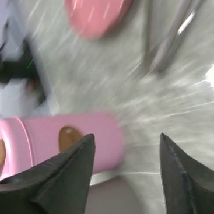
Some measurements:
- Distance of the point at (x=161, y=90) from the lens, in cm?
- About 29.3 cm
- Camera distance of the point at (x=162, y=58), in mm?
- About 288 mm
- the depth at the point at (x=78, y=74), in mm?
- About 461 mm
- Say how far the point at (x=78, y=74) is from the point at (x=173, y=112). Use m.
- About 0.238 m
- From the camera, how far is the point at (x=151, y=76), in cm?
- About 30.5 cm
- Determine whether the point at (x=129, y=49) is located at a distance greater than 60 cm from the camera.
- No
